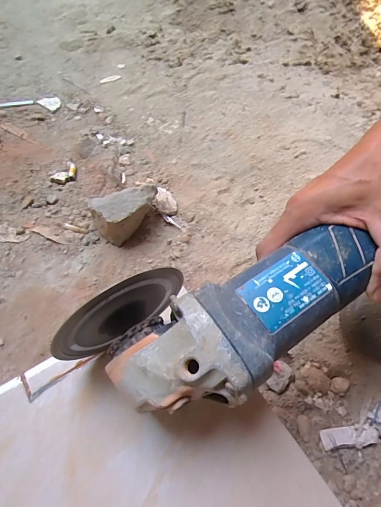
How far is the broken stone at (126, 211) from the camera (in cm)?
42.0
